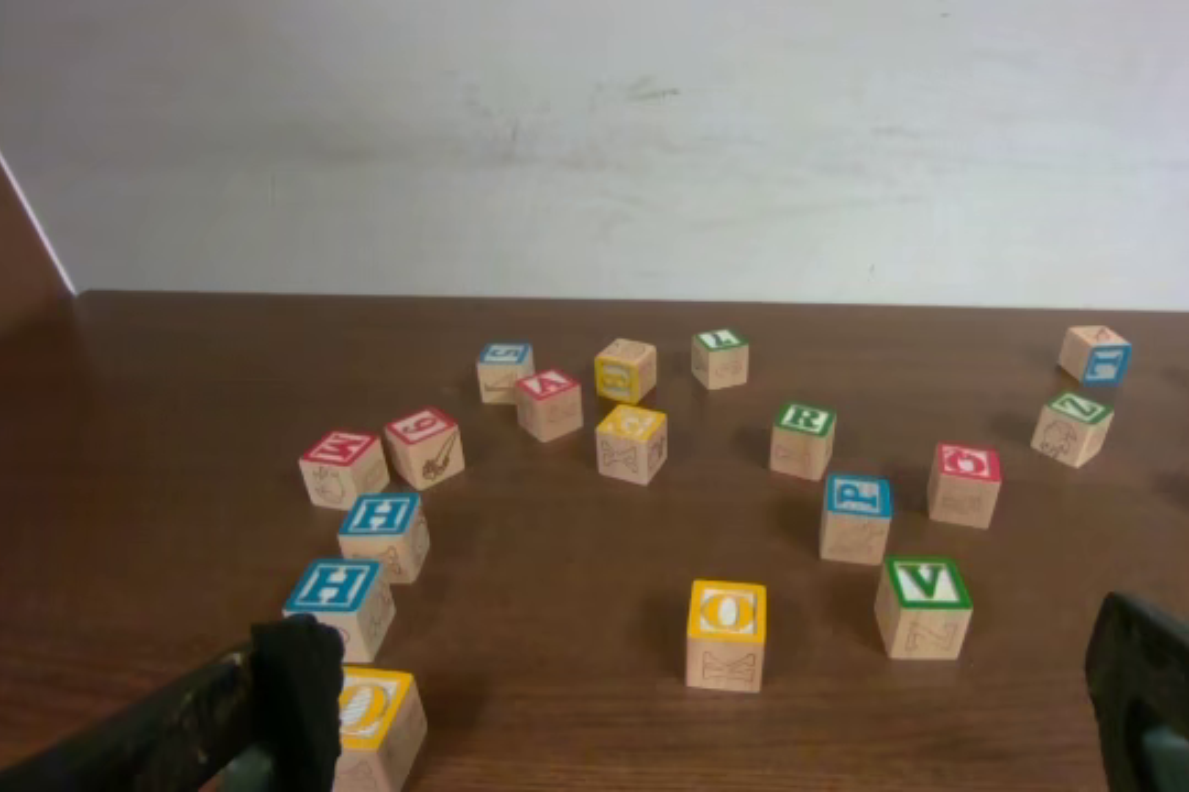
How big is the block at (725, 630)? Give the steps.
Physical size ≈ 4.2 cm
Endpoints: (721, 690), (730, 583)
Size in the image = √((730 − 721)² + (690 − 583)²) = 107 px
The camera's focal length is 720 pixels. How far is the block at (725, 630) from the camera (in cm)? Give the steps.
Depth = focal length × physical size ÷ size in the image = 720 × 4.2 ÷ 107 = 28.3 cm
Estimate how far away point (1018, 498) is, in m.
0.399
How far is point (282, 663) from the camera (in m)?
0.080
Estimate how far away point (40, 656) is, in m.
0.299
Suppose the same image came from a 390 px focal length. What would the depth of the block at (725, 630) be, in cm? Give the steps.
Depth = focal length × physical size ÷ size in the image = 390 × 4.2 ÷ 107 = 15.3 cm
